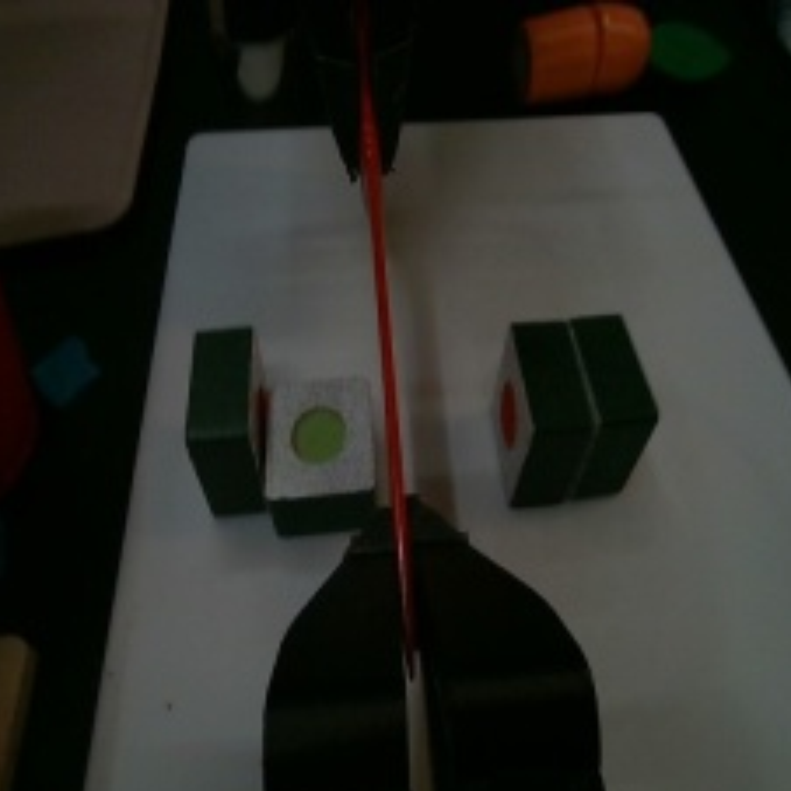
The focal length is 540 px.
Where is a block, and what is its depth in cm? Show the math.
Position in the image: (320, 456)
Endpoints: (267, 456), (372, 456)
Span in pixels = 372 − 267 = 105 px
Physical span ≈ 3.7 cm
Depth = focal length × physical span ÷ span in pixels = 540 × 3.7 ÷ 105 = 19.0 cm
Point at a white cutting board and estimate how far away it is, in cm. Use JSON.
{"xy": [698, 596], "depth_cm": 19.6}
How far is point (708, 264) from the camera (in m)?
0.274
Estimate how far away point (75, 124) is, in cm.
33.9
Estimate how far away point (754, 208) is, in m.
0.297
